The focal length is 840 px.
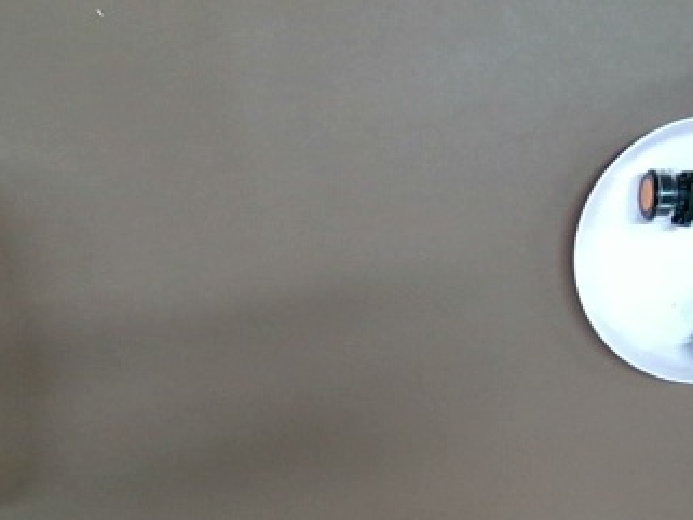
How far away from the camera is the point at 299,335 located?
0.611m

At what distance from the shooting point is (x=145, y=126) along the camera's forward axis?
601mm

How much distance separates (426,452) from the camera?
61.4 cm

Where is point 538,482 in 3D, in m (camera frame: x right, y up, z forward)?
(0.145, -0.168, 0.611)

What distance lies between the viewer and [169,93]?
598 millimetres

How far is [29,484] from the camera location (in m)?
0.638

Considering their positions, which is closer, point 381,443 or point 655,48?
point 655,48

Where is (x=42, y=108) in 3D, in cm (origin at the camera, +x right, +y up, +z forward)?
(-21.1, 10.3, 60.5)

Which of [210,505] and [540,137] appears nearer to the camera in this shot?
[540,137]

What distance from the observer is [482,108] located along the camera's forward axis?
585 mm

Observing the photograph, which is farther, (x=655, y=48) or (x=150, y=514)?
(x=150, y=514)

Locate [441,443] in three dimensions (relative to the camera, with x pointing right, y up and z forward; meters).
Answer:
(0.071, -0.137, 0.613)

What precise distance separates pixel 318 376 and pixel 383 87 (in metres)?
0.210

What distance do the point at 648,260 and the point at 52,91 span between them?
0.432 m

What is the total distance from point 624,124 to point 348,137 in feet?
0.624

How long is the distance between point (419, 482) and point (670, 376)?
0.198 meters

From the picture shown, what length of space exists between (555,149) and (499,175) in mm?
42

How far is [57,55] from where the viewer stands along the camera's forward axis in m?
0.600

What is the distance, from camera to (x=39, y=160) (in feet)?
1.999

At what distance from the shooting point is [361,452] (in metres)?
0.617

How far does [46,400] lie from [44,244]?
0.383 feet
